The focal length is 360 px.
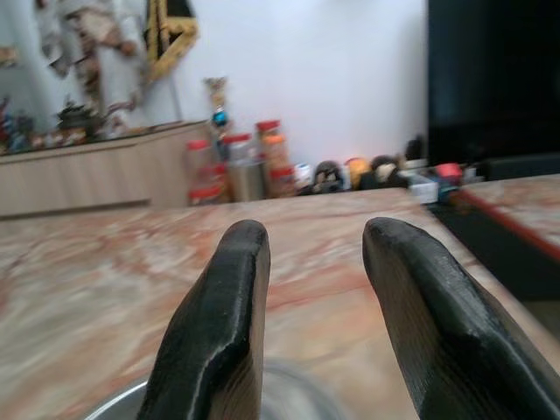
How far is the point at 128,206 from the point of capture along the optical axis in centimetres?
97.2

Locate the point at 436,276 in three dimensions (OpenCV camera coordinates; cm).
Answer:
(2.9, 1.3, 6.5)

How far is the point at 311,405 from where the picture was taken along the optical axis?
235 mm

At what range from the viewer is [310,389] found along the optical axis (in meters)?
0.252

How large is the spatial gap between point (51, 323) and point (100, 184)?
632 millimetres

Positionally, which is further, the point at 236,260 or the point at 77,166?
the point at 77,166

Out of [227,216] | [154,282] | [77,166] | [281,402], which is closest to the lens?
[281,402]

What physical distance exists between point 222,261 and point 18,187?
1167 millimetres

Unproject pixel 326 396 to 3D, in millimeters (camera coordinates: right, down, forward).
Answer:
(33, 132, 244)

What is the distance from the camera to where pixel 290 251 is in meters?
0.503

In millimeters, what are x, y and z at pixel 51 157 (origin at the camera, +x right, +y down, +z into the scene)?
(-616, -133, 942)

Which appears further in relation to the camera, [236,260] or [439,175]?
[439,175]

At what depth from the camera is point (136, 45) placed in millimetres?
1246

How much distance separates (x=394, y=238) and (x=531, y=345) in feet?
0.107

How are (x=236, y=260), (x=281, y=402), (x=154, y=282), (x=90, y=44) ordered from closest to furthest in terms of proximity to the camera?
1. (x=236, y=260)
2. (x=281, y=402)
3. (x=154, y=282)
4. (x=90, y=44)

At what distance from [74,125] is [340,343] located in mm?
1037

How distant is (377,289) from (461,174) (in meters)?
1.213

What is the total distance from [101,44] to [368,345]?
50.62 inches

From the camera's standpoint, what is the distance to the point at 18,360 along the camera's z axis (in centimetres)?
34.1

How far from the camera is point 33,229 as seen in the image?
79.6cm

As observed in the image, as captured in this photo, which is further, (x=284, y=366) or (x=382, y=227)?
(x=284, y=366)

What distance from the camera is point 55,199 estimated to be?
3.246 feet

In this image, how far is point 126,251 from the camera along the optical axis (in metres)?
0.590
